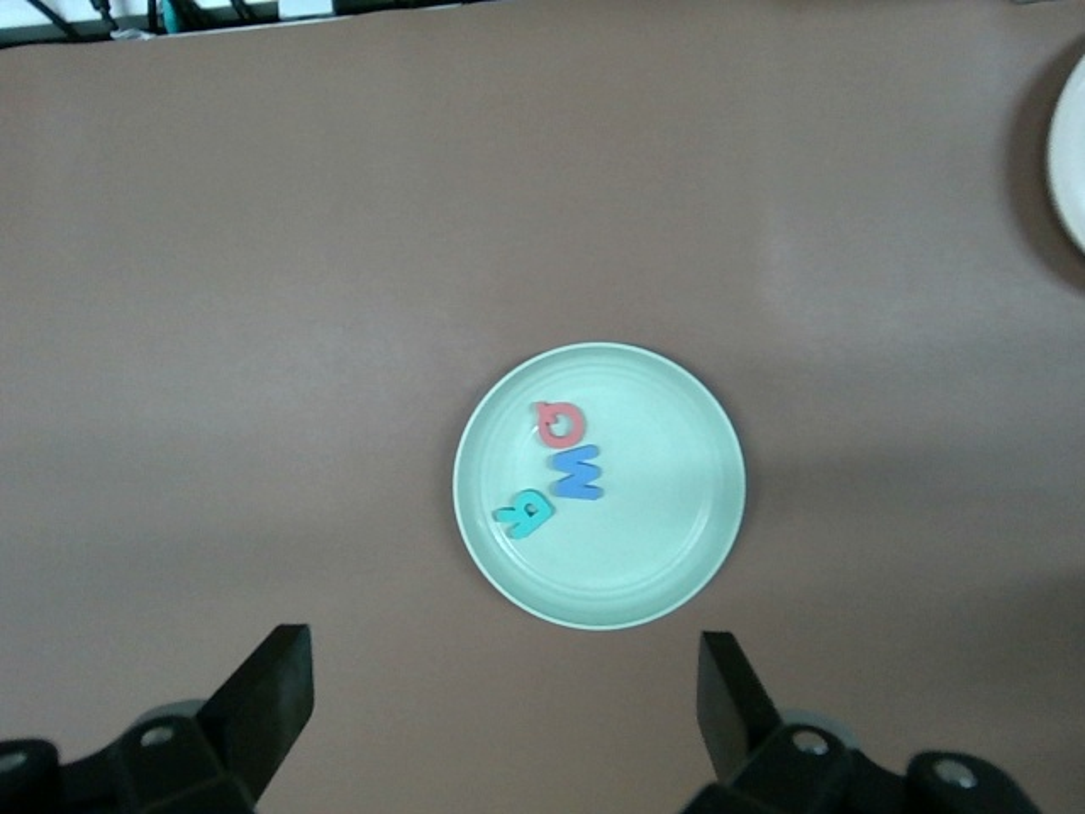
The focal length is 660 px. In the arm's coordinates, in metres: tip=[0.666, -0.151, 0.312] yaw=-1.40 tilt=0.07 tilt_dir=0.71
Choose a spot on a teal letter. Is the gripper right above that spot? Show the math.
Teal letter: at (529, 509)
Spot straight below the gripper: (550, 488)
Gap right in the picture ≈ -0.015 m
Gap up in the picture ≈ -0.015 m
Picture right, in the arm's axes = (cos(yaw), sin(yaw)) = (cos(-1.40), sin(-1.40)) = (0.170, -0.985)
Picture up, in the arm's axes = (-sin(yaw), cos(yaw)) = (0.985, 0.170)
Move = gap right × picture right + gap up × picture up = -0.015 × (0.170, -0.985) + (-0.015) × (0.985, 0.170) = (-0.017, 0.012) m
Goal = tip + move = (0.666, -0.151) + (-0.017, 0.012) = (0.649, -0.139) m
Length of the move = √((-0.017)² + 0.012²) = 0.021 m
Lined up (within 0.02 m)? 0.021 ≥ 0.02, so no
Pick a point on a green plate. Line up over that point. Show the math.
Green plate: at (607, 560)
Spot straight below the gripper: (550, 488)
Gap right in the picture ≈ 0.041 m
Gap up in the picture ≈ -0.053 m
Picture right, in the arm's axes = (cos(yaw), sin(yaw)) = (cos(-1.40), sin(-1.40)) = (0.170, -0.985)
Picture up, in the arm's axes = (-sin(yaw), cos(yaw)) = (0.985, 0.170)
Move = gap right × picture right + gap up × picture up = 0.041 × (0.170, -0.985) + (-0.053) × (0.985, 0.170) = (-0.045, -0.049) m
Goal = tip + move = (0.666, -0.151) + (-0.045, -0.049) = (0.621, -0.200) m
Length of the move = √((-0.045)² + (-0.049)²) = 0.067 m
Lined up to begin with (within 0.02 m)? 0.067 ≥ 0.02, so no
